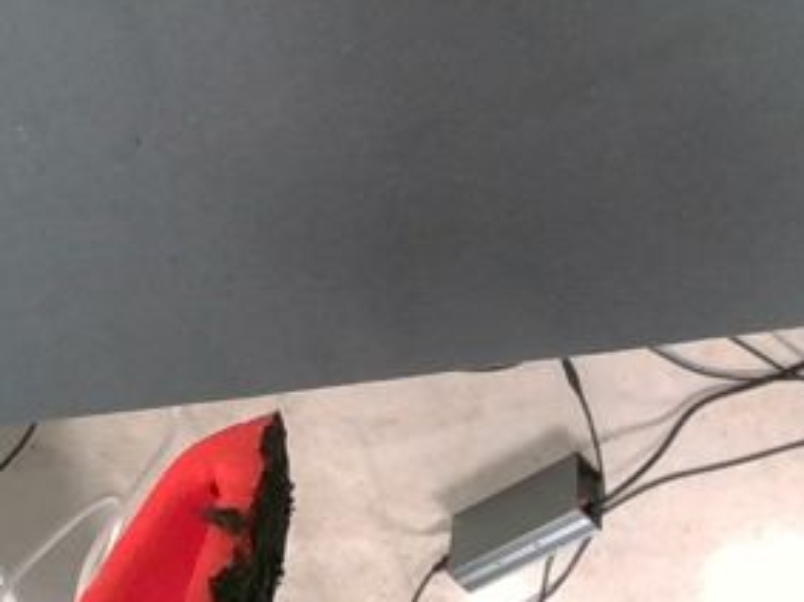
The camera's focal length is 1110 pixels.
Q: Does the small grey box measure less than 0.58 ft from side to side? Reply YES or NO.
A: YES
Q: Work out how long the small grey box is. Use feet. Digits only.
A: 0.8
